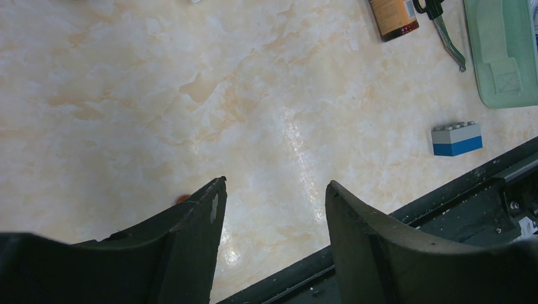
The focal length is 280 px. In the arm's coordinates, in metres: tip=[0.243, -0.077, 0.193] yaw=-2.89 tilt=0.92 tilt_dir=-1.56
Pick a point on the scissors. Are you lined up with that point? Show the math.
Scissors: at (434, 12)
Spot straight below the gripper: (226, 171)
Offset right in the image ~ 0.308 m
Offset up in the image ~ 0.236 m
Image right, in the arm's axes = (cos(yaw), sin(yaw)) = (cos(-2.89), sin(-2.89)) = (-0.969, -0.249)
Image up, in the arm's axes = (-sin(yaw), cos(yaw)) = (0.249, -0.969)
Move = offset right * image right + offset up * image up = 0.308 * (-0.969, -0.249) + 0.236 * (0.249, -0.969) = (-0.240, -0.305) m
Target = tip + move = (0.243, -0.077) + (-0.240, -0.305) = (0.003, -0.382) m
Length of the move = sqrt((-0.240)**2 + (-0.305)**2) = 0.388 m
Lined up (within 0.02 m)? 0.388 >= 0.02, so no
